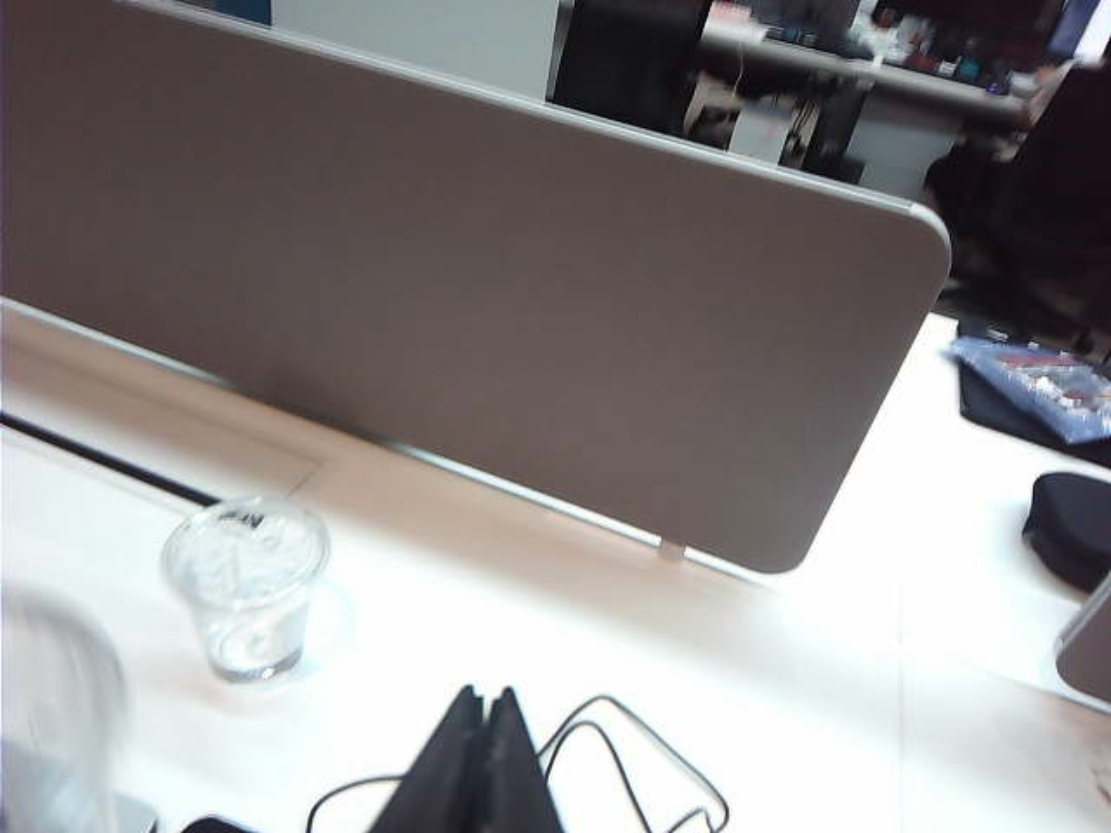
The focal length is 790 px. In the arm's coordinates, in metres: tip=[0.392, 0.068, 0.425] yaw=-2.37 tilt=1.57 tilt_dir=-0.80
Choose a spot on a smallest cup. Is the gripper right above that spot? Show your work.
Smallest cup: pixel (247, 589)
Where the gripper would land: below the image
Offset right in the image ≈ -0.132 m
Offset up in the image ≈ 0.278 m
Image right, in the arm's axes = (cos(yaw), sin(yaw)) = (cos(-2.37), sin(-2.37)) = (-0.717, -0.697)
Image up, in the arm's axes = (-sin(yaw), cos(yaw)) = (0.697, -0.717)
Move = offset right × image right + offset up × image up = -0.132 × (-0.717, -0.697) + 0.278 × (0.697, -0.717) = (0.288, -0.107) m
Goal = tip + move = (0.392, 0.068) + (0.288, -0.107) = (0.680, -0.039) m
Distance to move = √(0.288² + (-0.107)²) = 0.307 m
Lined up (within 0.02 m)? 0.307 ≥ 0.02, so no
